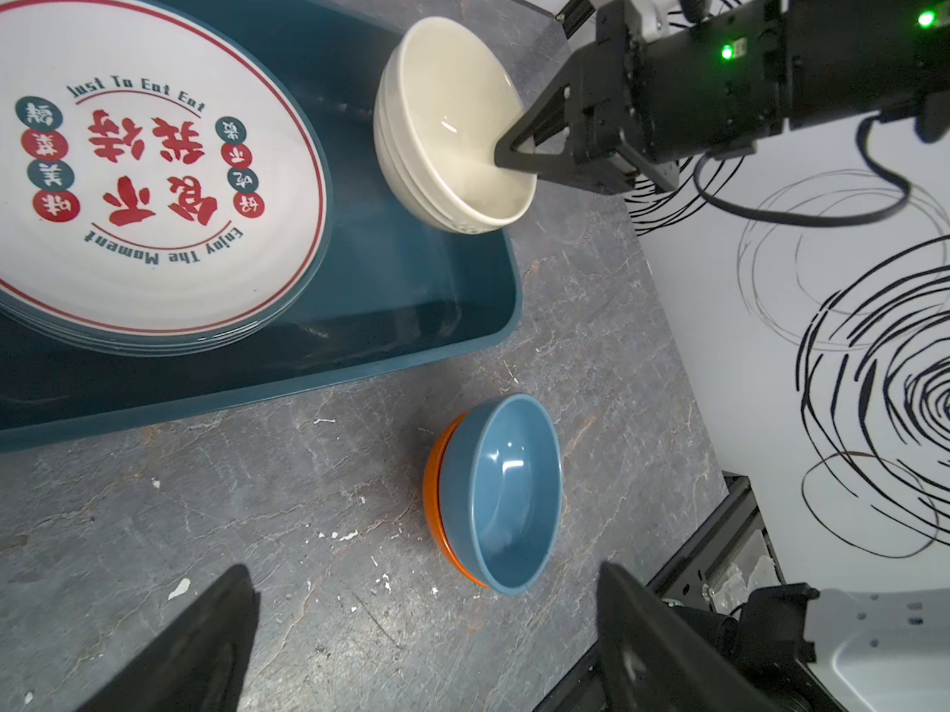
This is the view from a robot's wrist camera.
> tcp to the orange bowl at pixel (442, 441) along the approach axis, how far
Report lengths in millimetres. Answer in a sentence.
Ignoring sideways offset, the orange bowl at pixel (442, 441) is ahead of the fingertips along the gripper's axis by 166 millimeters.
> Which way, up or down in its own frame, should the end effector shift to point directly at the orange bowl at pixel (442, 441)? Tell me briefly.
The gripper should go down.
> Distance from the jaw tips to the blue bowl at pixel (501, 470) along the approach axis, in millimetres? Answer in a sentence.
The along-axis distance from the fingertips to the blue bowl at pixel (501, 470) works out to 187 millimeters.
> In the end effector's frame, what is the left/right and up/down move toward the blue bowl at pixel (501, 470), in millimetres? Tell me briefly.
Shift 59 millimeters right and 140 millimeters down.
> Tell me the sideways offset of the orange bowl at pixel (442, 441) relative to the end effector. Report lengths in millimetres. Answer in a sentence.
In the left-right direction, the orange bowl at pixel (442, 441) is displaced from the claw by 12 millimeters right.
